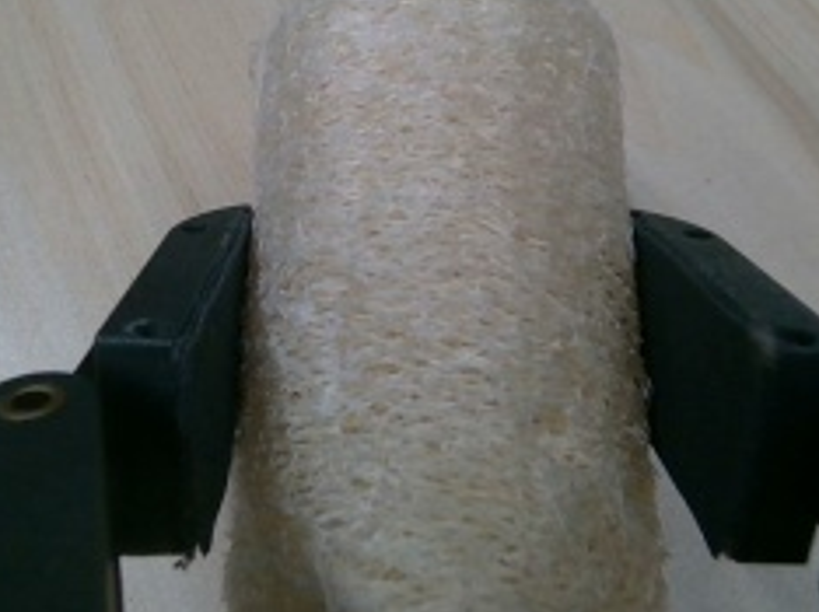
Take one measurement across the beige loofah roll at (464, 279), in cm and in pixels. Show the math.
Actual span ≈ 3.7 cm
Opposite edges: (257, 279), (628, 279)
Span in the image = 628 − 257 = 371 px
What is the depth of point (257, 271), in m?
0.080
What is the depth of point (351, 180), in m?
0.070
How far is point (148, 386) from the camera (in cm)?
6.5
